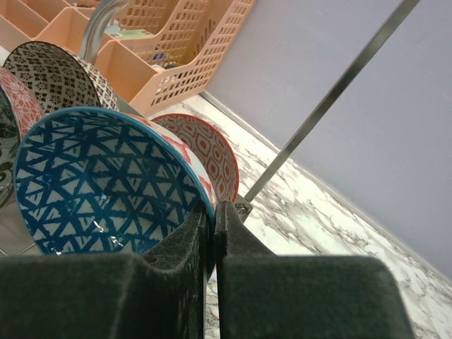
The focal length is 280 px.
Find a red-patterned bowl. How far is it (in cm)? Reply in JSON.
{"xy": [212, 151], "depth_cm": 25.4}
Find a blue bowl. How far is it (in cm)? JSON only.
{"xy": [99, 183], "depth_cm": 17.1}
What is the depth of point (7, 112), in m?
0.223
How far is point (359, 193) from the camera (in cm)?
64.0
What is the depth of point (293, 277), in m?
0.033
